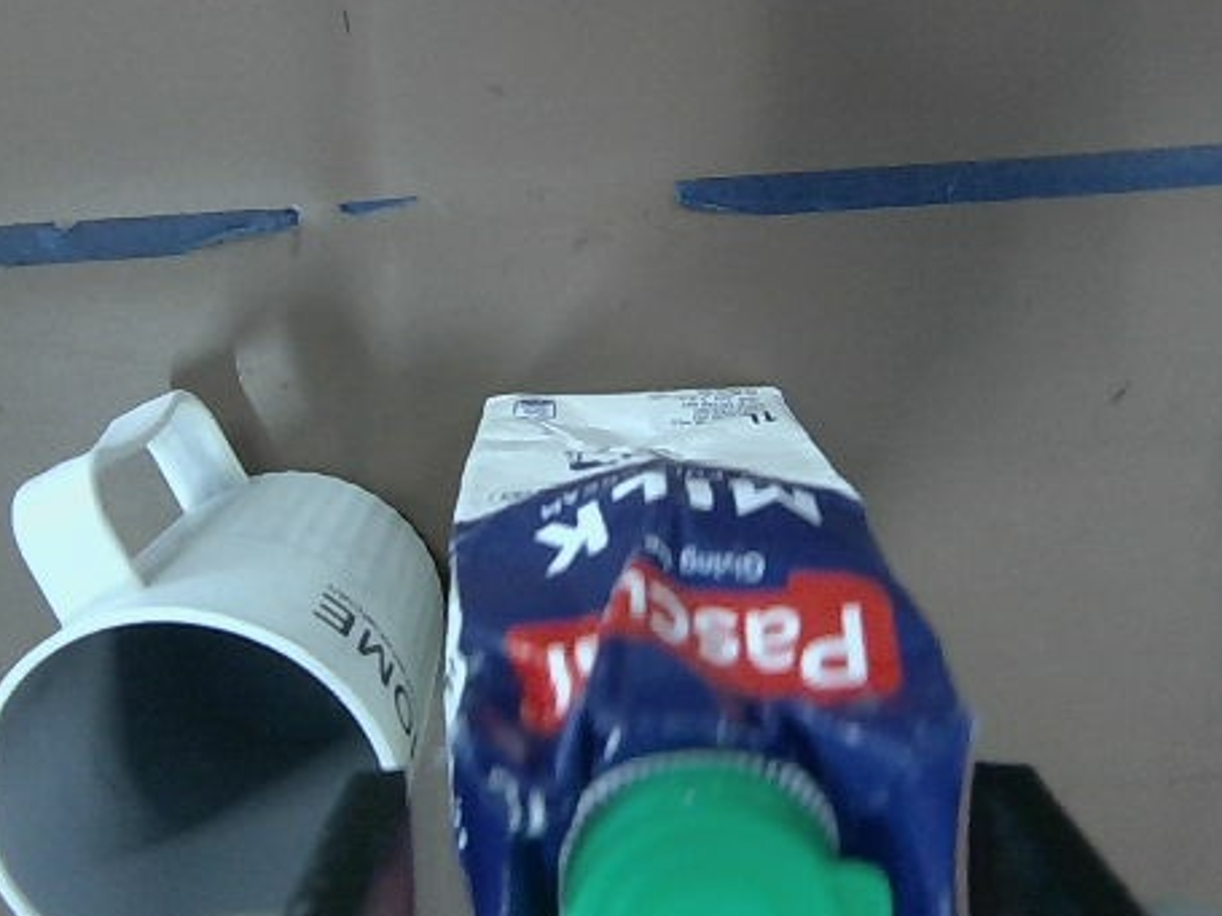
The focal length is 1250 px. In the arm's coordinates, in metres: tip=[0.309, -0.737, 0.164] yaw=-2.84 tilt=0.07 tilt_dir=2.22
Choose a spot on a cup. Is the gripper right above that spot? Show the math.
Cup: pixel (167, 750)
Where the gripper would land: (686, 829)
Error right in the picture ~ -0.112 m
Error up in the picture ~ -0.051 m (measured parallel to the ground, though from here the point appears above the landing spot)
Picture right, in the arm's axes = (cos(yaw), sin(yaw)) = (cos(-2.84), sin(-2.84)) = (-0.955, -0.297)
Picture up, in the arm's axes = (-sin(yaw), cos(yaw)) = (0.297, -0.955)
Move = error right * picture right + error up * picture up = -0.112 * (-0.955, -0.297) + (-0.051) * (0.297, -0.955) = (0.092, 0.082) m
Goal = tip + move = (0.309, -0.737) + (0.092, 0.082) = (0.401, -0.655) m
Length of the move = sqrt(0.092**2 + 0.082**2) = 0.123 m
Lined up (within 0.02 m)? 0.123 >= 0.02, so no
